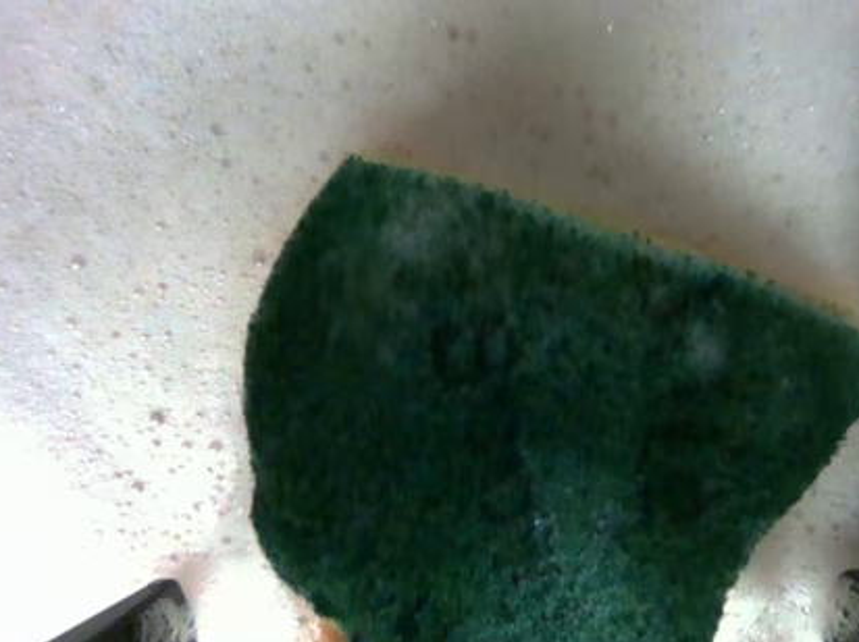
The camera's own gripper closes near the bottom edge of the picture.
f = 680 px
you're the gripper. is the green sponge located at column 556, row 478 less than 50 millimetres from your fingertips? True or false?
true
